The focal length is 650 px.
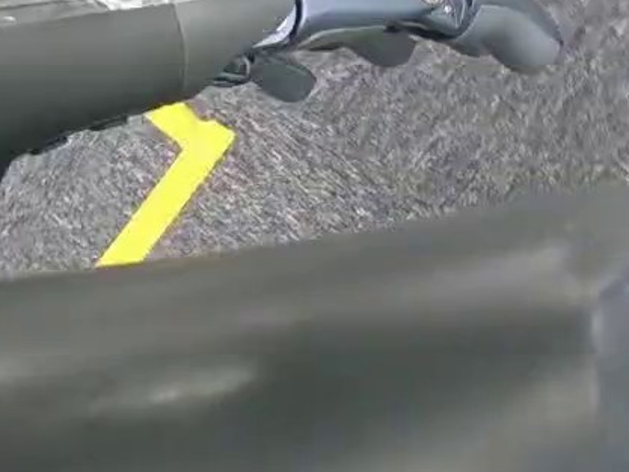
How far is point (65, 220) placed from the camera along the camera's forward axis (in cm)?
64.6

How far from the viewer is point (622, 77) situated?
0.517m

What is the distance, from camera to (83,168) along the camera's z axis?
646mm

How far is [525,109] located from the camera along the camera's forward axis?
53.8cm

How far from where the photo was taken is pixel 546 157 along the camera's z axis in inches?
20.83

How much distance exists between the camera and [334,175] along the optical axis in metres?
0.578

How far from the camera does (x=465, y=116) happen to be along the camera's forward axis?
550mm

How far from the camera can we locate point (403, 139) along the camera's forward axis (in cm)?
56.3
